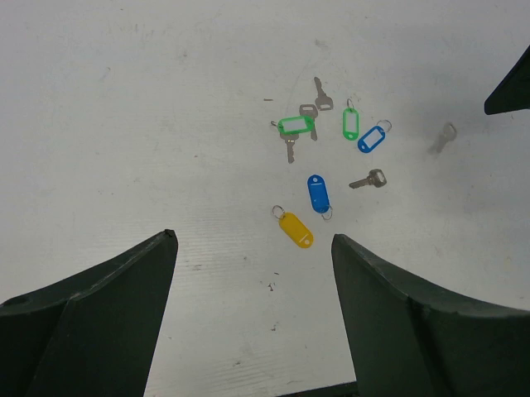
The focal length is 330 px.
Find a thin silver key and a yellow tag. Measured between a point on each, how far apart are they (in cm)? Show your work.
Thin silver key: at (376, 178), depth ≈ 41.9 cm
Yellow tag: at (295, 229), depth ≈ 37.8 cm
Gap across the image ≈ 12.6 cm
Depth gap = 41.9 - 37.8 = 4.1 cm
Total distance = sqrt(gap across the image^2 + depth gap^2) = sqrt(12.6^2 + 4.1^2) = 13.3 cm
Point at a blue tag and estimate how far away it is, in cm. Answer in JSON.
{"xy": [374, 136], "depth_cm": 43.5}
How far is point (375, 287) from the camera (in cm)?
9.1
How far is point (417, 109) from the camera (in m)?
0.463
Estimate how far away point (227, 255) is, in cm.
36.0
